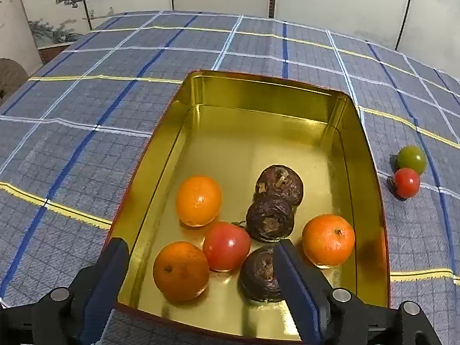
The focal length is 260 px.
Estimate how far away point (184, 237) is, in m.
0.198
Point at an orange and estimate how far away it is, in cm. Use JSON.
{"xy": [180, 266], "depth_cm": 15.0}
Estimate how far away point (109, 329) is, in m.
0.152
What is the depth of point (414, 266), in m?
0.160
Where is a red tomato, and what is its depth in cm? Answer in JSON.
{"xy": [227, 243], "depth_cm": 16.5}
